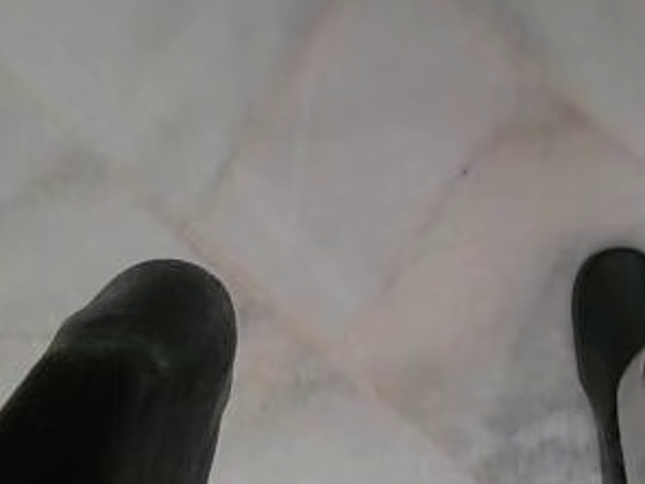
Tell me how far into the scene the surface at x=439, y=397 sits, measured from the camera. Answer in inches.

23.9 inches from the camera.

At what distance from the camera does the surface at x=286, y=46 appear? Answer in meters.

Roughly 0.625 meters from the viewpoint.

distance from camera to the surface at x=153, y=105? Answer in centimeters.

Somewhere near 64.4 centimeters.

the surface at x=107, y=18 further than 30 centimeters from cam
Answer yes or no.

yes

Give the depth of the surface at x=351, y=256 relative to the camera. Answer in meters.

The camera is 0.617 meters from the surface at x=351, y=256.

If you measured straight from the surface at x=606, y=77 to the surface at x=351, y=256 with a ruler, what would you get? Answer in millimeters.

Close to 213 millimeters.

